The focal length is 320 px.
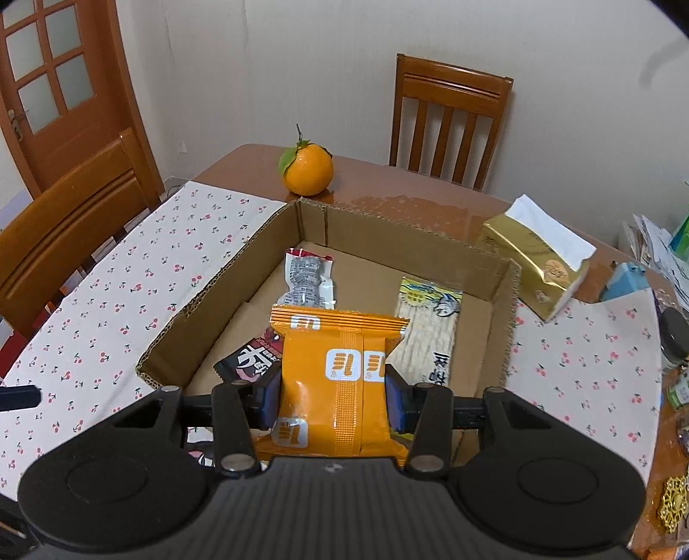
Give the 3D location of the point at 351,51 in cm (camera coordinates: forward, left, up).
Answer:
(91.9, -6.5, 89.1)

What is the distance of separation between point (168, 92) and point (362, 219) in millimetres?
1752

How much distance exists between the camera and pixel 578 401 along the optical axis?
0.258 meters

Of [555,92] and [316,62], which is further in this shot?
[316,62]

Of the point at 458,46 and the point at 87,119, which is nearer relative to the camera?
the point at 458,46

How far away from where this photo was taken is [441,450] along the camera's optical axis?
61mm

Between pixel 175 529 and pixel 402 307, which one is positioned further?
pixel 402 307

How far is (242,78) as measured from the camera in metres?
1.164

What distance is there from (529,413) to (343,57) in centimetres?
126.7

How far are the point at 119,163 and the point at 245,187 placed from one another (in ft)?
0.805

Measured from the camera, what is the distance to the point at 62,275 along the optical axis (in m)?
0.406

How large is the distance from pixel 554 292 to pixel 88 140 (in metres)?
2.135

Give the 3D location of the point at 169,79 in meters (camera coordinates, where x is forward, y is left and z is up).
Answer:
(1.280, 0.893, 1.172)

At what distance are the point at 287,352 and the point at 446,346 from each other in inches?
7.48

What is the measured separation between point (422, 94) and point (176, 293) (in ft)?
3.202

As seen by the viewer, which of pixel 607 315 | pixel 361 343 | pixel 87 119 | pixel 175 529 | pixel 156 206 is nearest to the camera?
pixel 175 529

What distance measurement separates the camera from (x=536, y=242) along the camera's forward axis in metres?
0.322

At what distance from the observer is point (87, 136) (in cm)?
126.3

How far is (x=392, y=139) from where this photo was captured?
1033 mm

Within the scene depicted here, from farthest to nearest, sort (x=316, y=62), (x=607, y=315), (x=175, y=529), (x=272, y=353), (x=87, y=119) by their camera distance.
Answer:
(x=87, y=119), (x=316, y=62), (x=607, y=315), (x=272, y=353), (x=175, y=529)

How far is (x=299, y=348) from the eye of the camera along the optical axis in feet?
0.449

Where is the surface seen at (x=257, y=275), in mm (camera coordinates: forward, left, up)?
(334, 80, 21)

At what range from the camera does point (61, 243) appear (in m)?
0.392
